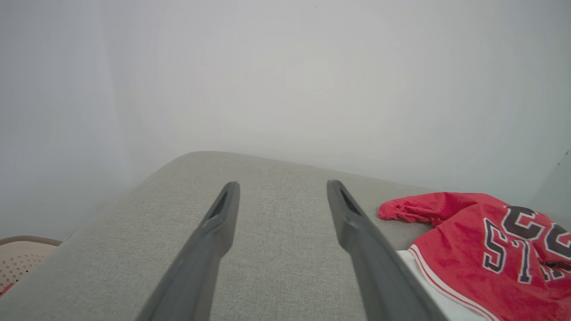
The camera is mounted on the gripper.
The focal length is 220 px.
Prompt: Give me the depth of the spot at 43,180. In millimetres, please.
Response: 533

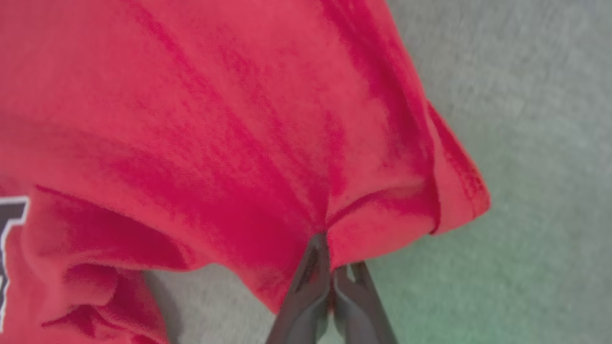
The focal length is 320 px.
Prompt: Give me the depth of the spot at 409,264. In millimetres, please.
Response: 106

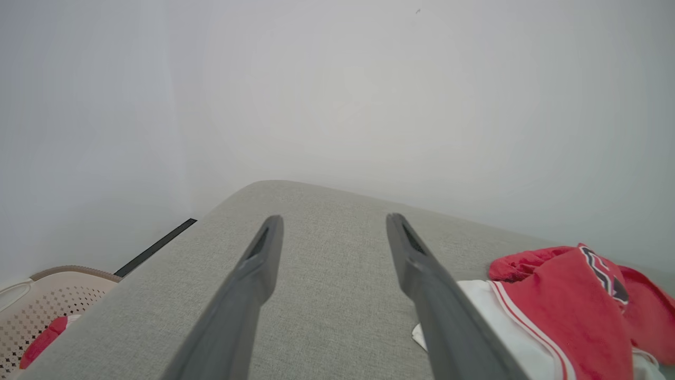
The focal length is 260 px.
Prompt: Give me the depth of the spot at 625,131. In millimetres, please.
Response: 485

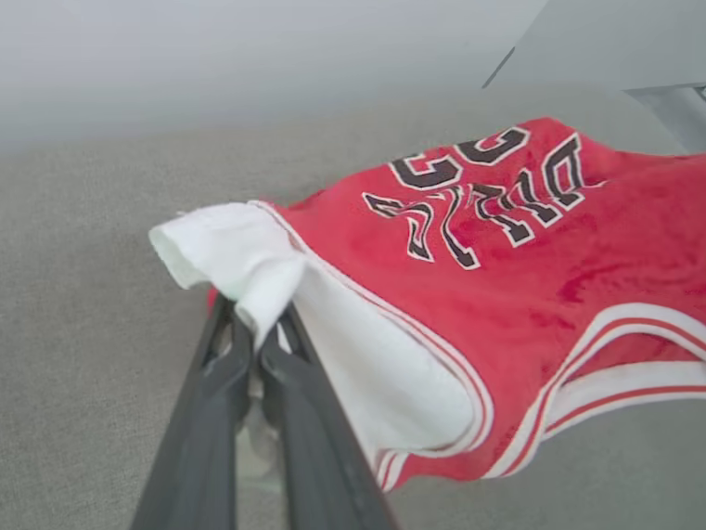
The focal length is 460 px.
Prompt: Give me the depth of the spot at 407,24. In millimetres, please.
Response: 598

